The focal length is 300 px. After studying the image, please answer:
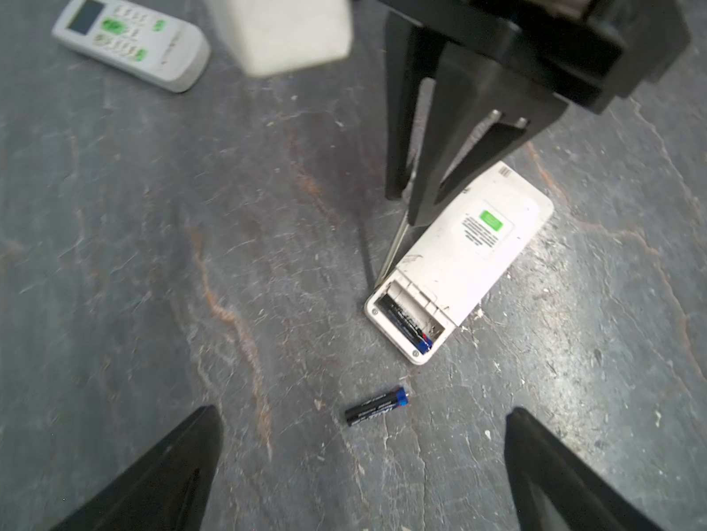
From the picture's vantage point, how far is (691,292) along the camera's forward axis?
0.629 ft

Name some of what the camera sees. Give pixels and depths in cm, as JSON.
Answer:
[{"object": "remote", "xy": [476, 248], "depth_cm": 19.7}, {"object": "table", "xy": [113, 275], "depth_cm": 24.4}]

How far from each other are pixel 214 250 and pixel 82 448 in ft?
0.53

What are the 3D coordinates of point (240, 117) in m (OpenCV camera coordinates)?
(-0.098, -0.121, 0.256)

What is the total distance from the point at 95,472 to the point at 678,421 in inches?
15.36

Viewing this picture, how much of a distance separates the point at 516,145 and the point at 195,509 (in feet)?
0.57

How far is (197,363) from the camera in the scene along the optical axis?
224 mm

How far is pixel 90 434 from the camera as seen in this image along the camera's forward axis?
0.22 metres

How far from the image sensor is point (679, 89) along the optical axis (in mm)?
215

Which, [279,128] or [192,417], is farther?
[279,128]

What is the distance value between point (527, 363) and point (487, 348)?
0.087ft

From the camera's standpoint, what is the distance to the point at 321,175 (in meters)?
0.24

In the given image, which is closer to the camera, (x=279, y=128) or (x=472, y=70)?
(x=472, y=70)

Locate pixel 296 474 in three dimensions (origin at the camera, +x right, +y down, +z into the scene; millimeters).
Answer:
(-38, 130, 203)

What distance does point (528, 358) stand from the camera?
197mm

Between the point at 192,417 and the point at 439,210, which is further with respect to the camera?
the point at 439,210

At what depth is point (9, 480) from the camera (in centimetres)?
22.5

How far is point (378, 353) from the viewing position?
8.24 inches
